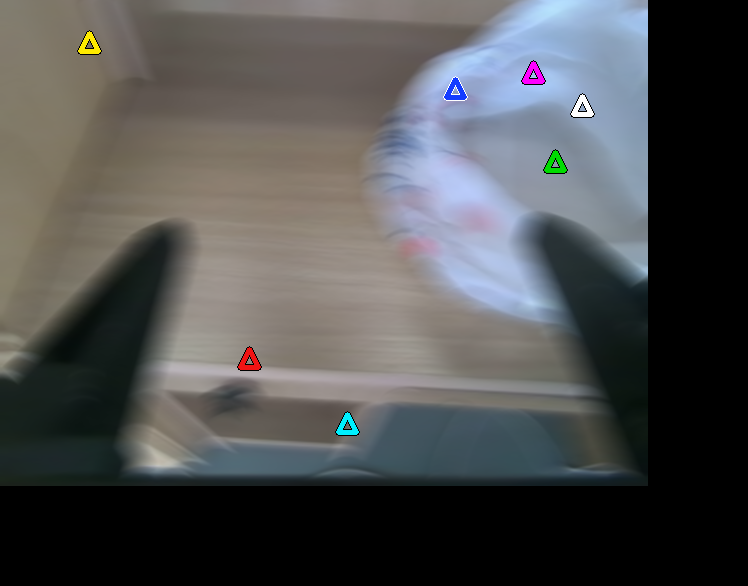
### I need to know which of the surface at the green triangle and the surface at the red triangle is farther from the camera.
the surface at the green triangle

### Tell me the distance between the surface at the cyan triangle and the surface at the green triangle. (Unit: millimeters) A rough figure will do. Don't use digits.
five hundred sixty-five millimetres

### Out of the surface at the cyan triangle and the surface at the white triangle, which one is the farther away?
the surface at the cyan triangle

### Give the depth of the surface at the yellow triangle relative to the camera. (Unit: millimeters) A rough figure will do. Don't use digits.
four hundred five millimetres

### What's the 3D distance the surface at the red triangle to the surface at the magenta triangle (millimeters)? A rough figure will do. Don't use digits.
three hundred eighty-nine millimetres

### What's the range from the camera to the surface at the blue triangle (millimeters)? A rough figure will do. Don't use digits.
four hundred twenty-two millimetres

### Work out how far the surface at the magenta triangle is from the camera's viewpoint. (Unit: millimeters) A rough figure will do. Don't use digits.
four hundred fifty-two millimetres

